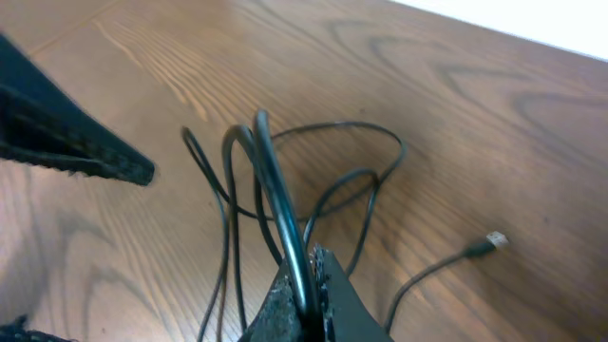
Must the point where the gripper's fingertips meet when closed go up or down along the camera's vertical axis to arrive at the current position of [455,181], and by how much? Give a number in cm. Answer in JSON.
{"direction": "up", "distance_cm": 2.2}

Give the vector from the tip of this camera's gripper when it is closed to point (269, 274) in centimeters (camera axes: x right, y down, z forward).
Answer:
(-3.0, 6.6, 20.3)

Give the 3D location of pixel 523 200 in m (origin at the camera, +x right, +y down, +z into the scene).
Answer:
(0.207, 0.029, 0.284)

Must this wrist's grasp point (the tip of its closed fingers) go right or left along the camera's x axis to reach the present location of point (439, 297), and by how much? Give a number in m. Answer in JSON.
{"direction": "right", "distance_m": 0.116}

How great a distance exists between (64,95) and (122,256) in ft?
0.941

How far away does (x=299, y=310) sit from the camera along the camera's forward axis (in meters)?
0.067

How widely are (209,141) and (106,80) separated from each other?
0.931 ft

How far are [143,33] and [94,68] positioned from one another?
114 millimetres

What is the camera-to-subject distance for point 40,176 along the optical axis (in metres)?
0.443

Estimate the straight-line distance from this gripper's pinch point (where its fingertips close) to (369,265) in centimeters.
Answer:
20.5

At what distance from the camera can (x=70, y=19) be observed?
0.710 metres

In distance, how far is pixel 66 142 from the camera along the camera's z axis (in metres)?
0.125

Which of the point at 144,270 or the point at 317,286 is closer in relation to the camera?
the point at 317,286

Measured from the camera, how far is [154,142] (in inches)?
16.88

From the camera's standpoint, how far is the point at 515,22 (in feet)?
1.265

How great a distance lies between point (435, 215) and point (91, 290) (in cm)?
36.6

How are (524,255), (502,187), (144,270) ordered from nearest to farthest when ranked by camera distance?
1. (524,255)
2. (502,187)
3. (144,270)

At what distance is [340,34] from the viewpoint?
1.541 feet

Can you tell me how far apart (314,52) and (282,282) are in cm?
43.3

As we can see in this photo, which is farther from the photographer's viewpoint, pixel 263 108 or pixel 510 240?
pixel 263 108

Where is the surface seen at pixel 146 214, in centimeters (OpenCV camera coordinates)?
(-18.4, 5.4, 36.7)

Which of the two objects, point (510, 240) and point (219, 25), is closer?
point (510, 240)

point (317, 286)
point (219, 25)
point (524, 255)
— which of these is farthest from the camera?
point (219, 25)

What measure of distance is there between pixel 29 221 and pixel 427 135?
512 mm

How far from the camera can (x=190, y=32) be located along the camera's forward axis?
564mm

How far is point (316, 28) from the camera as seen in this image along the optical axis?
0.491 m

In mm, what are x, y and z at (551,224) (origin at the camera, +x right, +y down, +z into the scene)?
(220, 49, 268)
